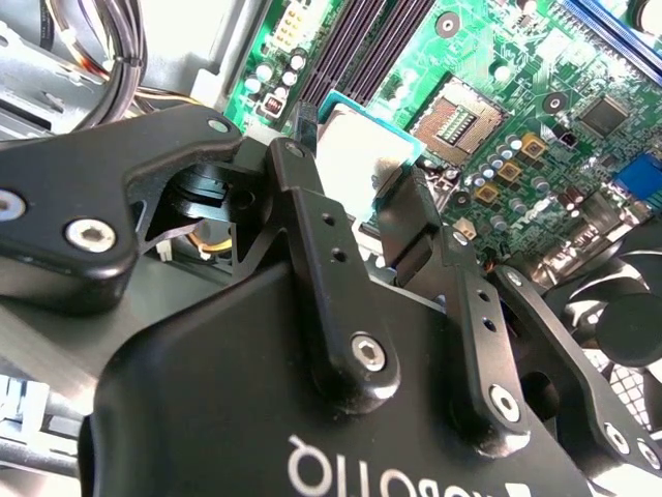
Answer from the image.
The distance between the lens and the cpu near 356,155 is 148 millimeters.
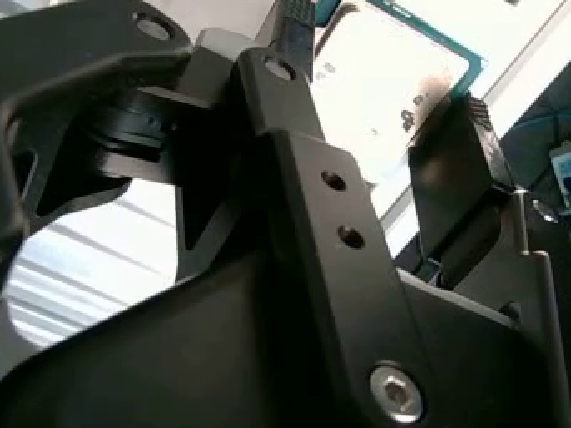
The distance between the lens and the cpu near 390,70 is 157 millimeters.
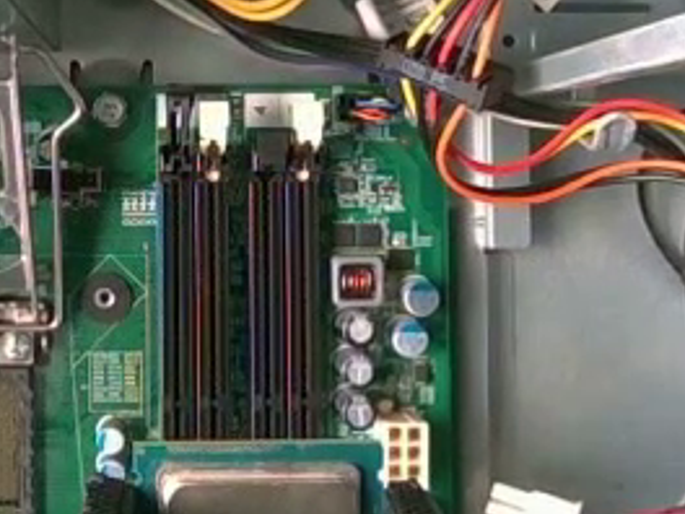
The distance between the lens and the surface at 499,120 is 248 millimeters.
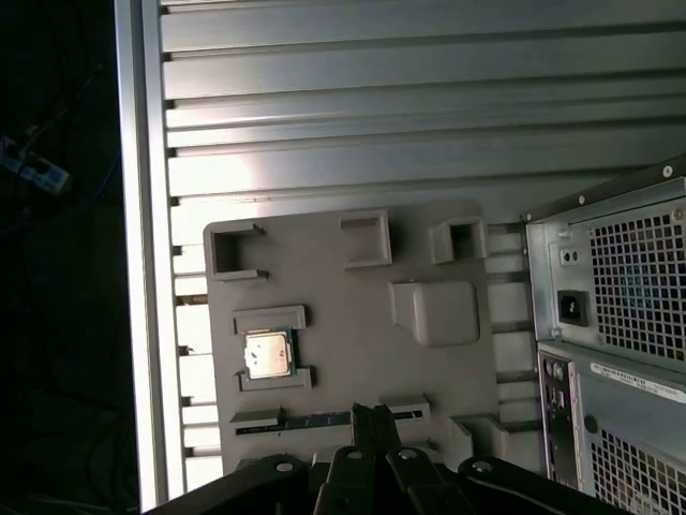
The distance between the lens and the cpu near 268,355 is 316 millimeters.
